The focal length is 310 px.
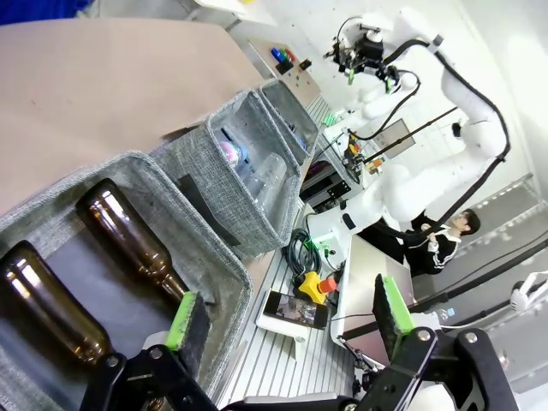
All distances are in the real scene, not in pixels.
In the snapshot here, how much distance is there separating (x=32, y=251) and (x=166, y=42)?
1.993 feet

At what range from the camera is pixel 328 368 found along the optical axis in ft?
2.579

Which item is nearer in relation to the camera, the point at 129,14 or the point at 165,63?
the point at 165,63

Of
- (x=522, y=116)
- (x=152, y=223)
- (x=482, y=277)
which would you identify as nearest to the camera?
(x=152, y=223)

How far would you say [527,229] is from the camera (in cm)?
247.6

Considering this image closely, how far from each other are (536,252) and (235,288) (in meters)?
0.605

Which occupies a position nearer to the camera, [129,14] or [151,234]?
[151,234]

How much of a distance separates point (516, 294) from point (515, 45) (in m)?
2.213

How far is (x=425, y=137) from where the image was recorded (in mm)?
2965

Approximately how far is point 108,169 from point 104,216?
0.050m

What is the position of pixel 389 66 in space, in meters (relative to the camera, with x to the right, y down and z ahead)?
(0.301, -0.378, 0.716)

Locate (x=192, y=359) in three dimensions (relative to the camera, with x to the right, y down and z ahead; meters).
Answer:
(-0.033, 0.060, 0.112)

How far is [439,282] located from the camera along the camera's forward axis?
9.586ft

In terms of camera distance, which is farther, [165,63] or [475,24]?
[475,24]

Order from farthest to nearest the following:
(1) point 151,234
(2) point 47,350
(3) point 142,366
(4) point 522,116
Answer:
(4) point 522,116
(1) point 151,234
(2) point 47,350
(3) point 142,366

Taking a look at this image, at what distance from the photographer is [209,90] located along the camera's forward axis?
690 millimetres

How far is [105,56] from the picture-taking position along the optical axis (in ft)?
1.442

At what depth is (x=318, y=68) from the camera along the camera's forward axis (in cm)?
287.1

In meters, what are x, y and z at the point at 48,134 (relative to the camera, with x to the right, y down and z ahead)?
(-0.277, -0.092, 0.301)

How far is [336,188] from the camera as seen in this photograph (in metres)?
2.159

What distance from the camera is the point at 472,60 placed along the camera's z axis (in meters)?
2.401

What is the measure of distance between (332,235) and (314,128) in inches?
13.77

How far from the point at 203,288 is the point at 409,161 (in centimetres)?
324.2
